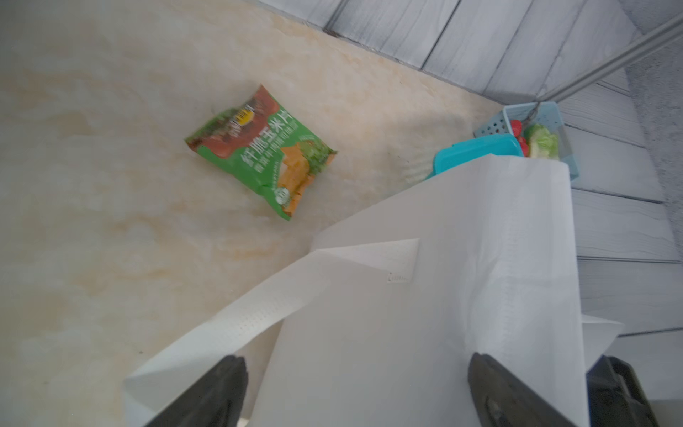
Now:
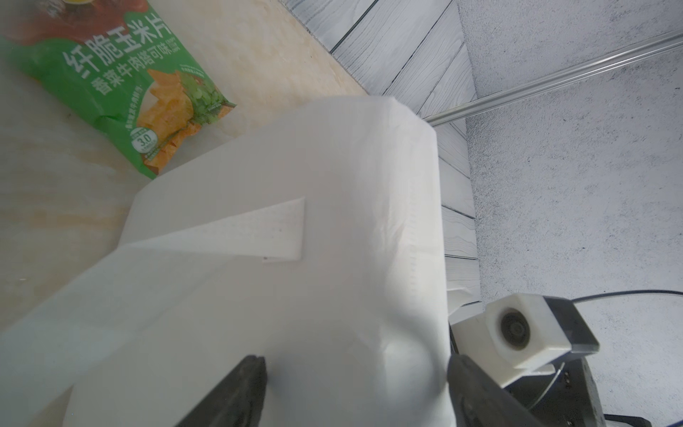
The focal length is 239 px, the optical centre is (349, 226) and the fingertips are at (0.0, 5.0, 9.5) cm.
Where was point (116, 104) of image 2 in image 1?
[266, 177]
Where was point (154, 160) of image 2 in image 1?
[288, 207]
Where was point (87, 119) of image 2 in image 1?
[254, 190]
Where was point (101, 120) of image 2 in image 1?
[260, 188]
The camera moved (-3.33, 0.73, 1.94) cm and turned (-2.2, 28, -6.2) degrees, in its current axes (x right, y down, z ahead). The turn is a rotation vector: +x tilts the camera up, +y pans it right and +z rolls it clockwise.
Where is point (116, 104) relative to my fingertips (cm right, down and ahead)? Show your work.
Same point in image 1: (266, 177)
Lens distortion: small, but non-square pixels can throw off triangulation
Estimated depth: about 19.2 cm
Right of the camera: about -18.8 cm
Down from the camera: about -9.2 cm
Offset = (right, down, depth) - fingertips = (-18.8, -9.2, 19.2) - (0.0, 5.0, 9.5) = (-18.8, -14.2, 9.7) cm
Is that point where the fingertips would close? no
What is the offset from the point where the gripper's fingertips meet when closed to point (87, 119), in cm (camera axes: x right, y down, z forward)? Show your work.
Same point in image 1: (254, 190)
Lens distortion: small, but non-square pixels can throw off triangulation
Estimated depth: about 18.9 cm
Right of the camera: about -20.7 cm
Down from the camera: about -7.9 cm
Offset = (right, down, depth) - fingertips = (-20.7, -7.9, 18.9) - (0.0, 5.0, 9.5) = (-20.7, -12.9, 9.4) cm
Is that point where the fingertips would close? no
